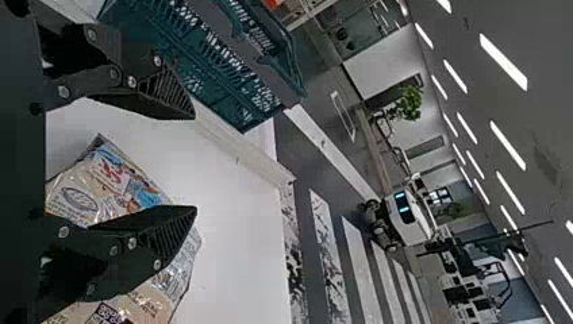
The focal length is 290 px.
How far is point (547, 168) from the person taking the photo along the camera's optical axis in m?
4.680

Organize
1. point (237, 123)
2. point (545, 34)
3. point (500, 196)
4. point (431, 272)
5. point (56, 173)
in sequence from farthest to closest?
point (500, 196), point (431, 272), point (545, 34), point (237, 123), point (56, 173)

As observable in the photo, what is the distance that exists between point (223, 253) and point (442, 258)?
8.956m

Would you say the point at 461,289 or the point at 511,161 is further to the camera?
the point at 461,289

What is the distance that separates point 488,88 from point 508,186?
9.920ft

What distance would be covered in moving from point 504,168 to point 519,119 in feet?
7.809

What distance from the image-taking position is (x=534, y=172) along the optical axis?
207.21 inches

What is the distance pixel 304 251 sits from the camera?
2253 mm

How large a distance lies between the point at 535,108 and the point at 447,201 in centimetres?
951.5

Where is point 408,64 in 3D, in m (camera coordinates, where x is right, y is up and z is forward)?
(3.709, 3.052, 9.211)

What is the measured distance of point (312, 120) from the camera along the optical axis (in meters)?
4.070

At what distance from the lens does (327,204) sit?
3.145 m

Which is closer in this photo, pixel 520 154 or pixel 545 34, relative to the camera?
pixel 545 34

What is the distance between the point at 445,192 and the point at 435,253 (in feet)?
25.245

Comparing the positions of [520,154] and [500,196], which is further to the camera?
[500,196]

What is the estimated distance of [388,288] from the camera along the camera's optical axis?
375.0 cm

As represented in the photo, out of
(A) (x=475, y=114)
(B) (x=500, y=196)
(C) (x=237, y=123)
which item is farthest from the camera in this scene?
(B) (x=500, y=196)

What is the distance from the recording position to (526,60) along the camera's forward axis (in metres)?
3.954

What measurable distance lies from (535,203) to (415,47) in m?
5.428

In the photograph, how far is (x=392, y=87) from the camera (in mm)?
9620

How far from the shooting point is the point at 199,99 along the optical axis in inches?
19.65

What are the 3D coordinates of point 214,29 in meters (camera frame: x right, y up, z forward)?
(-0.104, 0.179, 0.396)

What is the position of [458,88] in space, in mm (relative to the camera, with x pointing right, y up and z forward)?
(4236, 1831, 7367)
